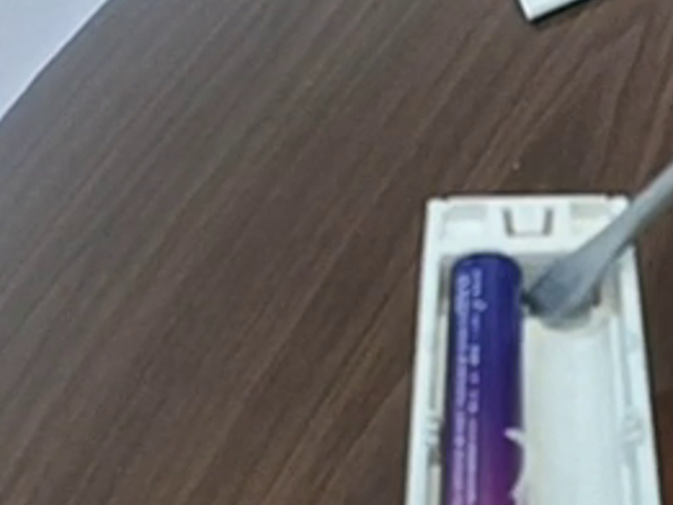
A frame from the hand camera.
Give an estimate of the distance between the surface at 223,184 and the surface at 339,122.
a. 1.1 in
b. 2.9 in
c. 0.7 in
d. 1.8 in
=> d
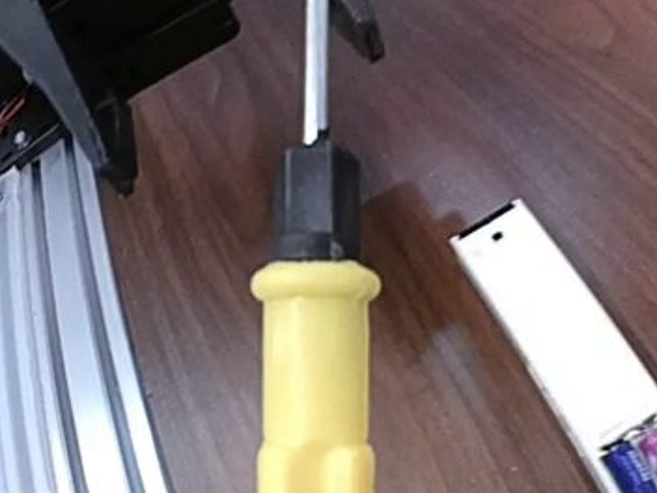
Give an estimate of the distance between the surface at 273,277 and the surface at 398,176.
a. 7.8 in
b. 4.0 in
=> a
